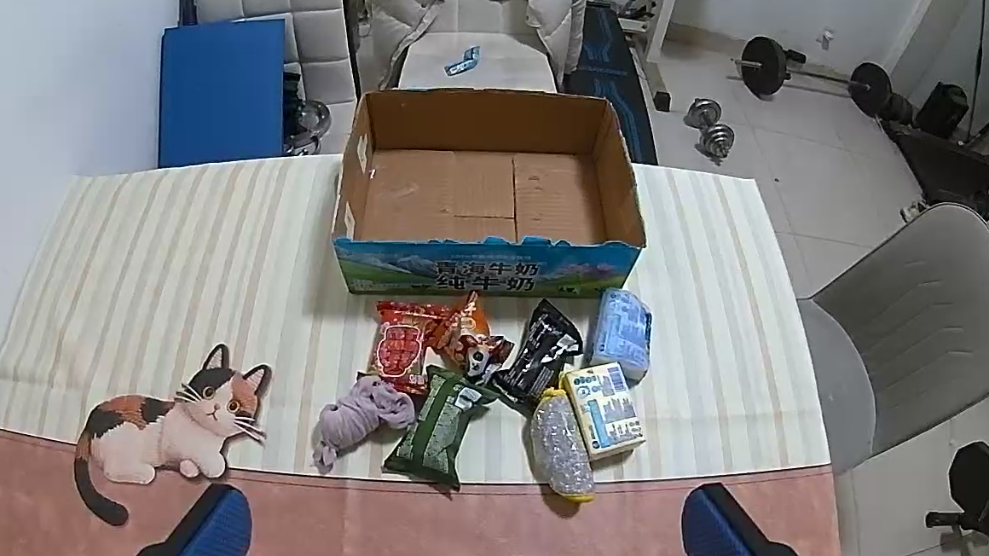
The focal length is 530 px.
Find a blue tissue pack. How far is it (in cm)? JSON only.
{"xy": [621, 331], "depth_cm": 54.4}
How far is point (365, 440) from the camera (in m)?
0.518
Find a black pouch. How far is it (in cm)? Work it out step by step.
Position in the image: (540, 352)
Edge pixels: (500, 398), (568, 318)
Span in pixels = √((568 − 500)² + (398 − 318)²) = 105 px
True span ≈ 11.5 cm
Distance = focal length × true span / span in pixels = 530 × 11.5 / 105 = 58.0 cm
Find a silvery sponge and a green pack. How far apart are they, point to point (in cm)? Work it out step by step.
Silvery sponge: pixel (561, 450), depth ≈ 48.8 cm
Green pack: pixel (442, 429), depth ≈ 48.7 cm
Difference across the image ≈ 11.6 cm
Depth difference = 48.8 − 48.7 = 0.1 cm
Straight-line distance = √(difference across the image² + depth difference²) = √(11.6² + 0.1²) = 11.6 cm
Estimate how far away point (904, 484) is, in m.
1.142
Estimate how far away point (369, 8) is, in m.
1.250
